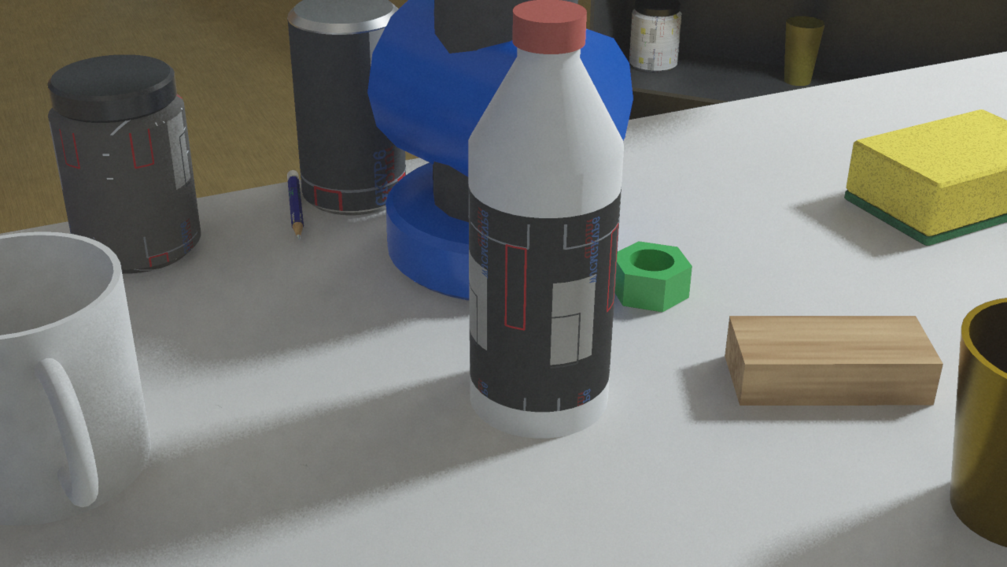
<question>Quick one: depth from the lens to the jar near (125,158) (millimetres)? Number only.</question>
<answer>654</answer>
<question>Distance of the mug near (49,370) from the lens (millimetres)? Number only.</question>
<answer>470</answer>
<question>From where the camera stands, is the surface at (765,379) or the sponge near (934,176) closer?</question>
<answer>surface at (765,379)</answer>
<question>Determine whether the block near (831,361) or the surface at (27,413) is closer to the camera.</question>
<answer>surface at (27,413)</answer>
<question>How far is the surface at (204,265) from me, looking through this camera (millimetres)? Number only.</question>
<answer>703</answer>
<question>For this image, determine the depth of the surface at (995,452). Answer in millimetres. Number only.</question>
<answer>486</answer>
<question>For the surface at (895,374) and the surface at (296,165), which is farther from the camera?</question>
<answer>surface at (296,165)</answer>
